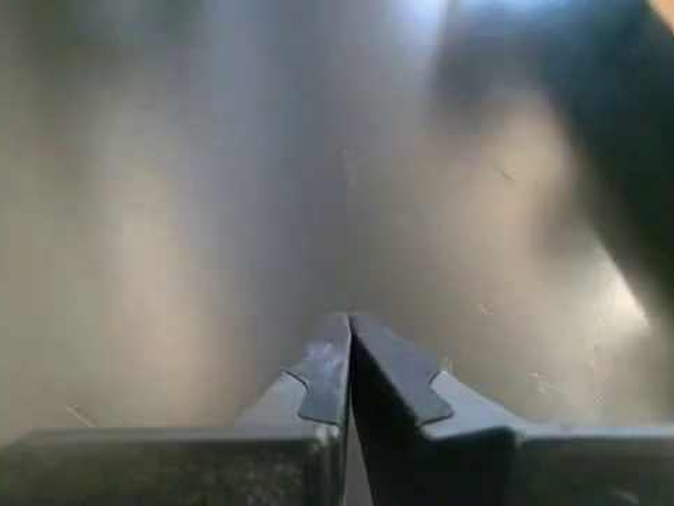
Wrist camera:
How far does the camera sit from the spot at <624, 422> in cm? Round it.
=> 15cm
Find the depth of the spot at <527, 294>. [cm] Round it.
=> 17cm
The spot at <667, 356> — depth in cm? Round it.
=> 17cm
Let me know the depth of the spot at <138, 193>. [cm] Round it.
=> 15cm
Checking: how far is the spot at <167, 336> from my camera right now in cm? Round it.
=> 13cm
